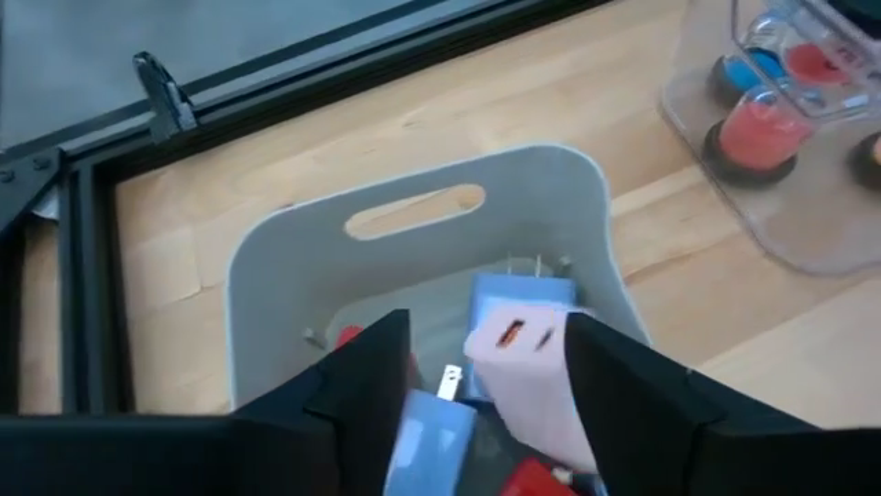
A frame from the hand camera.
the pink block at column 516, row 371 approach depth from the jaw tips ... 0.027m
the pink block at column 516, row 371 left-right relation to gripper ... right
